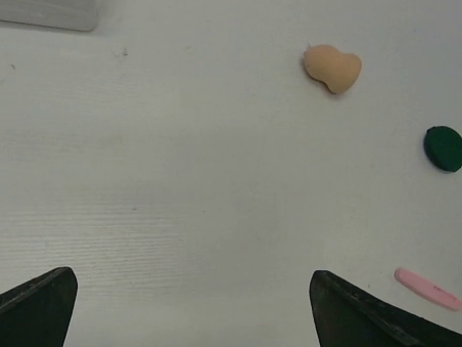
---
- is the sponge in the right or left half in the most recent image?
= right
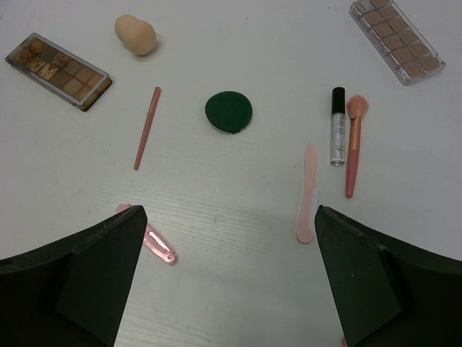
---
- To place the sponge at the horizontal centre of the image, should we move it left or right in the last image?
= right
